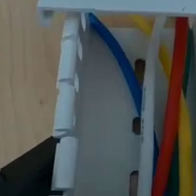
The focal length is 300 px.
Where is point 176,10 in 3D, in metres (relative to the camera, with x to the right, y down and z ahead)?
(0.024, -0.027, 0.090)

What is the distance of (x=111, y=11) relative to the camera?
0.09 m

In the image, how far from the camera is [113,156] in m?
0.12

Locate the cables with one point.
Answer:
[168, 154]

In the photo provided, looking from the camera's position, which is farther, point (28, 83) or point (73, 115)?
point (28, 83)

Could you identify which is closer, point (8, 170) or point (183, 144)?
point (8, 170)

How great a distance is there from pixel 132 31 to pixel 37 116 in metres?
0.06

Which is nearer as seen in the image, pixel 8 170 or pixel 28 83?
pixel 8 170

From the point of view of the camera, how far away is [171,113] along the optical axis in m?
0.11

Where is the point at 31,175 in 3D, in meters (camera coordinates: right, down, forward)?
(-0.016, 0.018, 0.072)

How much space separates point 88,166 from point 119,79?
0.130 ft

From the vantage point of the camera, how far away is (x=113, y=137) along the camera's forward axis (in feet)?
0.40

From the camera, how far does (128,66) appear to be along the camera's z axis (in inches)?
5.04

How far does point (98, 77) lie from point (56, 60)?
0.086 feet

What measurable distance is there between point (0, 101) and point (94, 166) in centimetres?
5.6

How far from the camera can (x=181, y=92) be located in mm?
111

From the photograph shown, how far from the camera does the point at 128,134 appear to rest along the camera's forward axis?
0.12 meters

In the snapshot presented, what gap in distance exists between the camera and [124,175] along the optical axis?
0.376 feet
